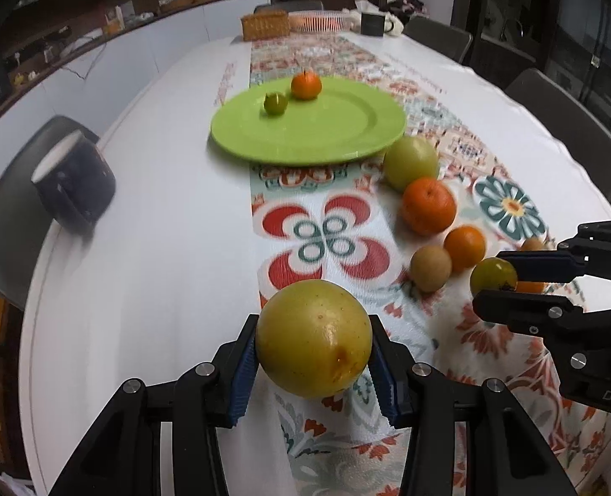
1. depth of the small orange seen at [306, 84]
280 mm
2. Distance of the large yellow-green fruit seen at [313, 336] from the lens?
84 mm
3. Need the closer of the spot at [407, 60] and the green plate seen at [337, 137] to the camera.
The green plate seen at [337, 137]
